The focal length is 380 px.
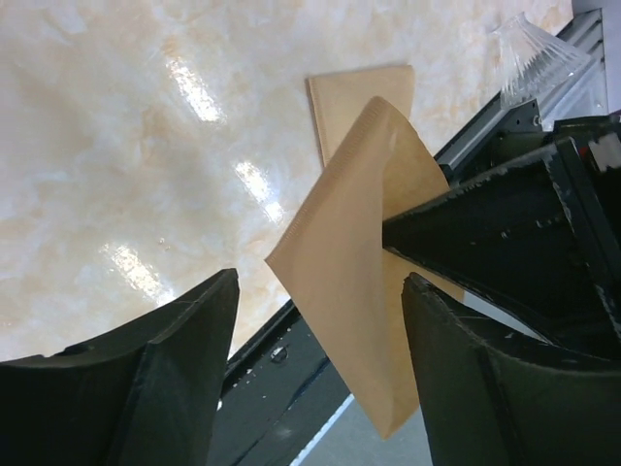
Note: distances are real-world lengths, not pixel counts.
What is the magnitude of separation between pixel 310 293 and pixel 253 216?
14.7 centimetres

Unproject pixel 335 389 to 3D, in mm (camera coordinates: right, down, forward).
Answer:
(20, 156, 378)

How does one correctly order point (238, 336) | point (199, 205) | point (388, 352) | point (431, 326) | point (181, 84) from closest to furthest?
point (431, 326), point (388, 352), point (181, 84), point (199, 205), point (238, 336)

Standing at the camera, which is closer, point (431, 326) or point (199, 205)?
point (431, 326)

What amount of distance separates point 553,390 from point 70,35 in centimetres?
26.8

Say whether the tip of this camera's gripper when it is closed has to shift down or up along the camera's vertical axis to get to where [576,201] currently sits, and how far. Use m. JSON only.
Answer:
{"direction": "up", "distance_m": 0.029}

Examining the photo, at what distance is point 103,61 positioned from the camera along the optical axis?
0.221m

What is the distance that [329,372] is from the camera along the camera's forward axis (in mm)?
370

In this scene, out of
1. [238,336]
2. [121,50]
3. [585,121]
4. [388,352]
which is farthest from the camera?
[585,121]

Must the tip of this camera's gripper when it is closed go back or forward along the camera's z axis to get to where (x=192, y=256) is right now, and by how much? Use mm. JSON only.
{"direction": "forward", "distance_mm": 126}

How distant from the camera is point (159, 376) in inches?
3.09

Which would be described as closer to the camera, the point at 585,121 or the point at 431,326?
the point at 431,326

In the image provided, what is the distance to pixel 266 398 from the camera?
0.335m

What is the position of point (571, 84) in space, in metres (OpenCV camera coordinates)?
(0.372, -0.216, 0.543)

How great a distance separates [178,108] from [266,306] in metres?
0.168

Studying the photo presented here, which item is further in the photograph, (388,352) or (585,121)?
(585,121)

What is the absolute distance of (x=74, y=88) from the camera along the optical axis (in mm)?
216

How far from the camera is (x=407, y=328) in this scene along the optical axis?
0.455 feet

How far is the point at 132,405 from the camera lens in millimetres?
67

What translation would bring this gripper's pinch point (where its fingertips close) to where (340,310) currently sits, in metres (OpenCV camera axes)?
(0.009, 0.013, 0.011)

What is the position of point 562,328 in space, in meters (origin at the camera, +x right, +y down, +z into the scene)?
(0.086, 0.033, 0.131)

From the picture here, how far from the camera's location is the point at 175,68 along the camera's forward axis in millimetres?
244

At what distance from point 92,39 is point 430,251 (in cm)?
22.1

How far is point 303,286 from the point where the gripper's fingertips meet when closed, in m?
0.017

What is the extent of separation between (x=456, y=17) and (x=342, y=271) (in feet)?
1.162

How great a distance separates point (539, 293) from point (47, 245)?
0.842 ft

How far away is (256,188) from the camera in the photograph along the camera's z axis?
295mm
